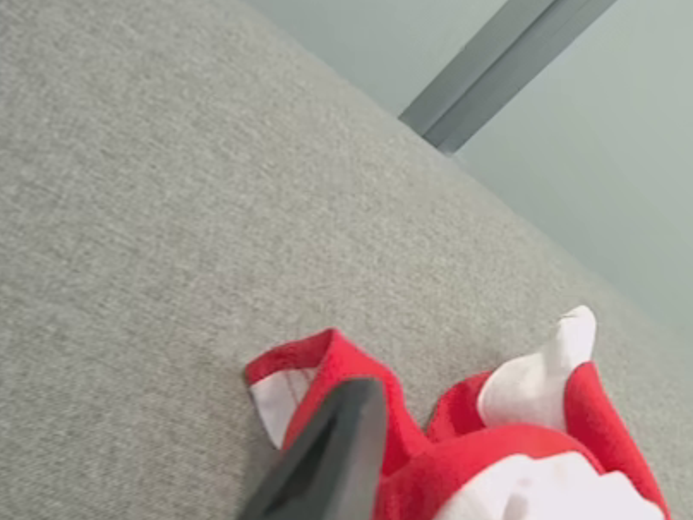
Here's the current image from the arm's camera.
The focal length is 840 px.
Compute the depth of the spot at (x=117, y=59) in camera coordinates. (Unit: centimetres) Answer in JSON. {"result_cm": 28.5}
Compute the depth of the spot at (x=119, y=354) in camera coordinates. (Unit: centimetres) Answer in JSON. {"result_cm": 20.9}
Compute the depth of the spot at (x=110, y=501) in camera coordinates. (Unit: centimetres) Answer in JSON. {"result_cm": 18.4}
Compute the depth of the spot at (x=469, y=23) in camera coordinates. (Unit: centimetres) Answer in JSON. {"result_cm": 72.5}
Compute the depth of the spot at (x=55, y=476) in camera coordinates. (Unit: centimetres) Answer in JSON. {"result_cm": 18.1}
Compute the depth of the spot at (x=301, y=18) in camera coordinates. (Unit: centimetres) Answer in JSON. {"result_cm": 71.9}
